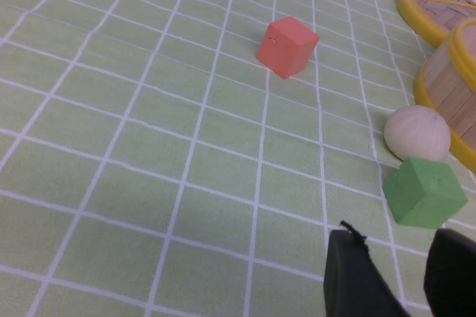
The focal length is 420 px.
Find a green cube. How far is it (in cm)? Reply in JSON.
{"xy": [424, 193], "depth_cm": 26.9}
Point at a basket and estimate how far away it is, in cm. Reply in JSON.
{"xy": [474, 119], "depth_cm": 35.3}
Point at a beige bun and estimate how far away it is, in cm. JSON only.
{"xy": [417, 132], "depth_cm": 32.0}
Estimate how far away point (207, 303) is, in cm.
20.8
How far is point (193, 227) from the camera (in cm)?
23.5
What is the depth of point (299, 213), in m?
0.27
